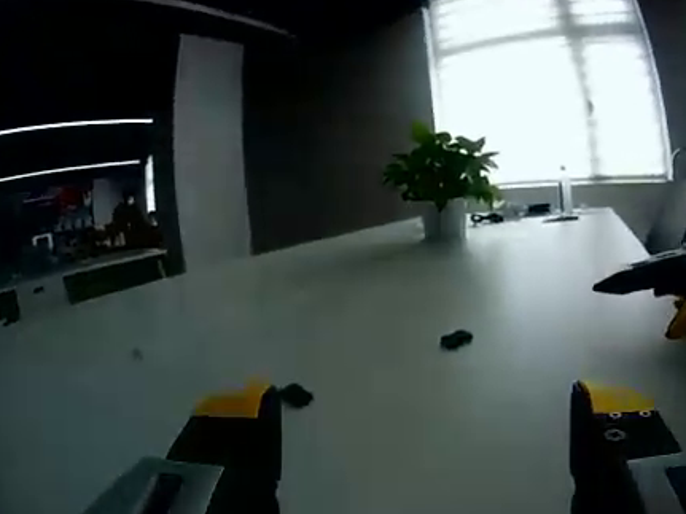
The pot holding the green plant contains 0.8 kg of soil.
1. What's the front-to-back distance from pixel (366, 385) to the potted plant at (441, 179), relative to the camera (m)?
Approx. 0.688 m
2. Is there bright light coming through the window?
Yes, the window is very bright with daylight.
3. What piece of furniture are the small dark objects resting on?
Table
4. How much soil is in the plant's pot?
0.8 kg
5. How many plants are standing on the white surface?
There is one plant on it.
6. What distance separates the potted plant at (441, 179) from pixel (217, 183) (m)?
Approx. 2.429 m
